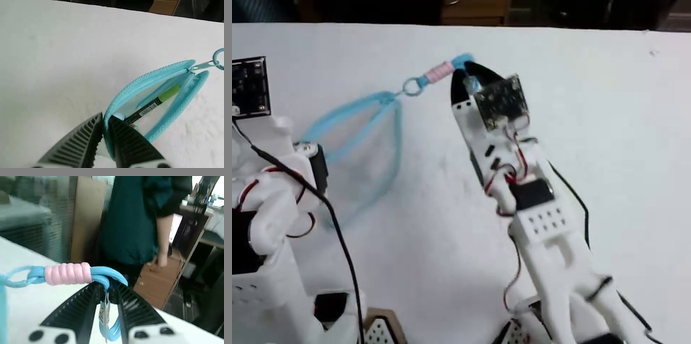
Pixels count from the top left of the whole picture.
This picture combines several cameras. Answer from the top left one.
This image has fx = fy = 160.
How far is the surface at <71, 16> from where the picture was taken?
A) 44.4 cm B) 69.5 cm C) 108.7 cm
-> A
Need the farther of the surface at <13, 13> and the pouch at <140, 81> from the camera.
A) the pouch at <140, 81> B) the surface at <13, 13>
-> B
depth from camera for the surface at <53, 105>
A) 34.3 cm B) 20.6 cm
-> A
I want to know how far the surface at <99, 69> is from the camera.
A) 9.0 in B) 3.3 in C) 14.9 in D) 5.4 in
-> C
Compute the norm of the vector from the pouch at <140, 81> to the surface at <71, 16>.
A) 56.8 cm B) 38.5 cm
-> B
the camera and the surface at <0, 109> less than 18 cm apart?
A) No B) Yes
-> A
